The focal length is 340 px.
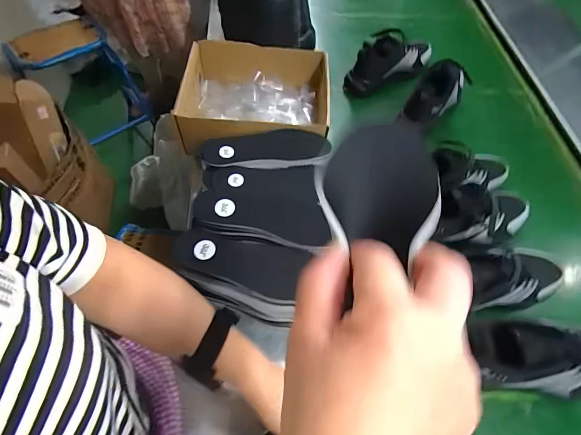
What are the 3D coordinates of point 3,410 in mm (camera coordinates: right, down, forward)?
(-145, 97, 172)

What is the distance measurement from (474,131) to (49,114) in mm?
1144

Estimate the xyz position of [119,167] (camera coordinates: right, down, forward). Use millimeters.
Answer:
(-773, -226, 1539)

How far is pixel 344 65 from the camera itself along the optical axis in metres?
0.977

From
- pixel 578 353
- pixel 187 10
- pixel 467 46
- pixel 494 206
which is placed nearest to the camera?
pixel 578 353

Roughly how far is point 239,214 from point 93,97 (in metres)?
1.534

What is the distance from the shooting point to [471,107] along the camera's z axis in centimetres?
82.3

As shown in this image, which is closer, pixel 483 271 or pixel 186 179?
pixel 483 271

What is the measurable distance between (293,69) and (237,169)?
0.302 metres

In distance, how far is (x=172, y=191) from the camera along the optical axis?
111.7 centimetres

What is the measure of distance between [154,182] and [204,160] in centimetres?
67.1

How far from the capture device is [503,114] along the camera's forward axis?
776mm

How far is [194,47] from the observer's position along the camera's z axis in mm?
675

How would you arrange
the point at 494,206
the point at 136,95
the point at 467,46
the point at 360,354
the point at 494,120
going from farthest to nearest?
1. the point at 136,95
2. the point at 467,46
3. the point at 494,120
4. the point at 494,206
5. the point at 360,354

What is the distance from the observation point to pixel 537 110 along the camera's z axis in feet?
2.506

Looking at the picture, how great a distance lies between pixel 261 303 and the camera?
0.444 metres

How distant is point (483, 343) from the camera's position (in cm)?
41.4

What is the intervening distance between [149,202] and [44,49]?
59.4 cm

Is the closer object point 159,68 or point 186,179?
point 186,179

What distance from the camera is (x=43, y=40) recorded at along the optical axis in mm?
1121

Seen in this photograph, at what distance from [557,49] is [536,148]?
108.0 cm

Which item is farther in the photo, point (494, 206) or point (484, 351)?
point (494, 206)

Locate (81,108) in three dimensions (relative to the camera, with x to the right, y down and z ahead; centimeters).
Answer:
(-101.0, -52.4, 164.8)
